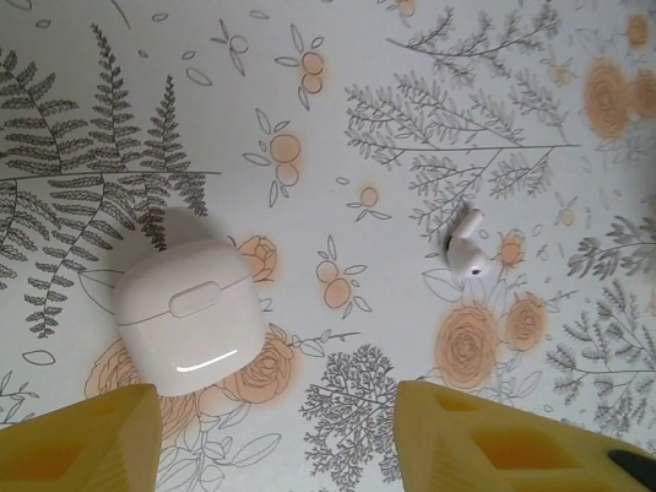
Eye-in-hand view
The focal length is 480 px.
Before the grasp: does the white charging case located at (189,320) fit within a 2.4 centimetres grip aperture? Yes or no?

No.

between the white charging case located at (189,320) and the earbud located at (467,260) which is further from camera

earbud

